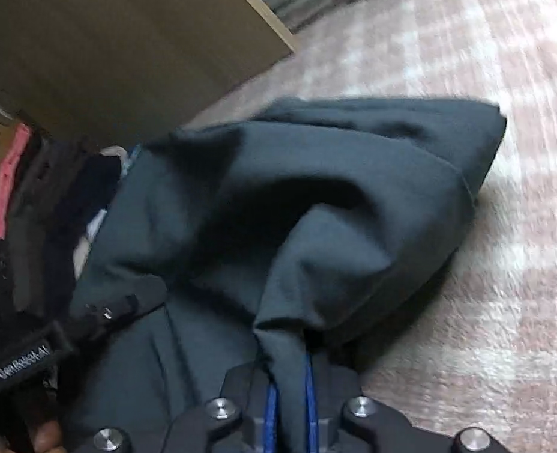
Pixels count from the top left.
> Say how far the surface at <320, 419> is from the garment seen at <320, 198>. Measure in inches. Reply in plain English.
The 3D distance between the surface at <320, 419> and the garment seen at <320, 198> comes to 2.5 inches.
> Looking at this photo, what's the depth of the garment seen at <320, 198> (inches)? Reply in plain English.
From where the picture was taken, the garment seen at <320, 198> is about 4.4 inches away.
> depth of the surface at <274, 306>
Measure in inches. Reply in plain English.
The range from the camera to the surface at <274, 306> is 3.9 inches.
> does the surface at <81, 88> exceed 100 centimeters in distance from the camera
No.
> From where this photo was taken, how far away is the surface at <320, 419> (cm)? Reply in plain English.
The estimated depth of the surface at <320, 419> from the camera is 7.4 centimeters.
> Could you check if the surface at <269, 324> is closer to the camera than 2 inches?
No.
